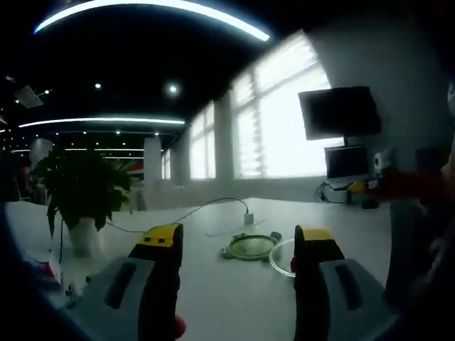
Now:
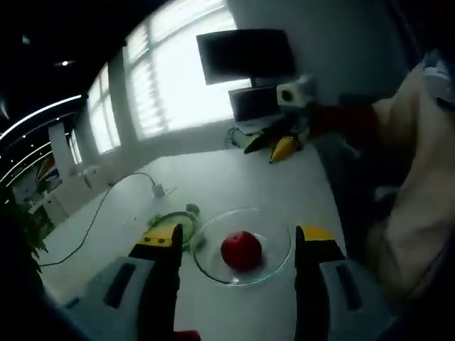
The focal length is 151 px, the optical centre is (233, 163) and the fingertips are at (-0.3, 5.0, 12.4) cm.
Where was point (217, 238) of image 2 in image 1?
[289, 255]
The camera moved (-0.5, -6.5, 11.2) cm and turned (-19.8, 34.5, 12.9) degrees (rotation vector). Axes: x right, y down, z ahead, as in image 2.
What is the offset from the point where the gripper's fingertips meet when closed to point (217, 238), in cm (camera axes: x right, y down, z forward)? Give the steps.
Match in image 1: (289, 255)
Lens distortion: too large to triangulate
Depth ≈ 30.2 cm
Right of the camera ≈ -3.6 cm
Down from the camera ≈ 16.5 cm
From the fingertips = (right, down, depth) - fingertips = (-3.6, 16.5, 30.2) - (-0.3, 5.0, 12.4) = (-3.3, 11.5, 17.8) cm
Between the fingers? no
